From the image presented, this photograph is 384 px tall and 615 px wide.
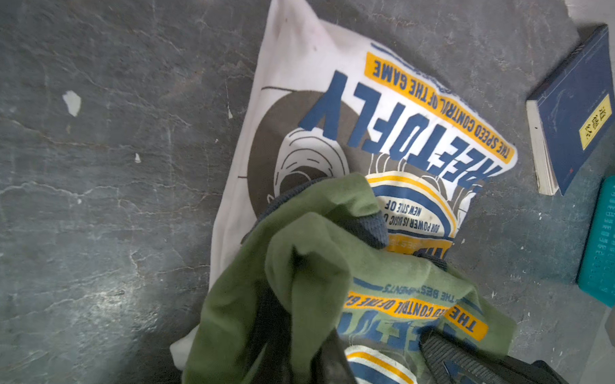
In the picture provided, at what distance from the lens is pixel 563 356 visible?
44.2cm

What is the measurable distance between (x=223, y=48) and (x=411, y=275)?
15.4cm

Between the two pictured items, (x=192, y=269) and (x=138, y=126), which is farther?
(x=192, y=269)

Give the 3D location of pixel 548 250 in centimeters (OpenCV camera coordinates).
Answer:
(36.2, 8.2, 35.0)

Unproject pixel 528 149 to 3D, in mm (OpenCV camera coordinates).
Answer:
(272, -50, 284)

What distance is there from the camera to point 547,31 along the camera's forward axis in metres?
0.26

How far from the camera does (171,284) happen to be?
13.5cm

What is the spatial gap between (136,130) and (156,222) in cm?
4.7

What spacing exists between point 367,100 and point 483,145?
0.10m

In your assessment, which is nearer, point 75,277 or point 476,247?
point 75,277

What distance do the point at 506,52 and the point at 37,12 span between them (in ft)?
1.18

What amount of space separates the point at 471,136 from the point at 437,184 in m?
0.03

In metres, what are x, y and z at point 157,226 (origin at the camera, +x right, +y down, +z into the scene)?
(-0.084, 0.018, 0.128)

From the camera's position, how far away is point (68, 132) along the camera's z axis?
106 mm

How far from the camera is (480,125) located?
0.501 feet

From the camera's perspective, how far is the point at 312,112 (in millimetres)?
119

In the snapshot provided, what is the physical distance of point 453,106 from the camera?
5.18 inches

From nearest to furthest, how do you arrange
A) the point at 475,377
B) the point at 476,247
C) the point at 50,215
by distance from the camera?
the point at 50,215 → the point at 475,377 → the point at 476,247

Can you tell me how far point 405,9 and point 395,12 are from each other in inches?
0.42

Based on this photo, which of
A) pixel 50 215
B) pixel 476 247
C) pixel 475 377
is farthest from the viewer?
pixel 476 247

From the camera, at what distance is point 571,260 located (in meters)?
0.39

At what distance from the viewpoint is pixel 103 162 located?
11.3 centimetres

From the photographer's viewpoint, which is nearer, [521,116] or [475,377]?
[475,377]
